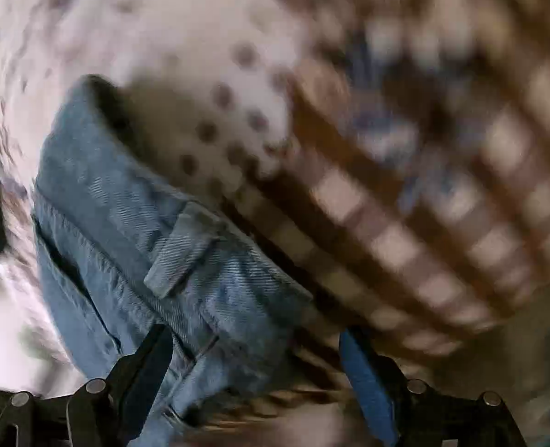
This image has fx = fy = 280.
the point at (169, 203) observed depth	10 centimeters.
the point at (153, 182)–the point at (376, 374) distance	10 centimeters.
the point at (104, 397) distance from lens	6 centimeters.
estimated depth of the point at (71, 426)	5 centimeters.
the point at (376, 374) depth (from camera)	8 centimeters.
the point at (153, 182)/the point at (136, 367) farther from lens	The point at (153, 182).
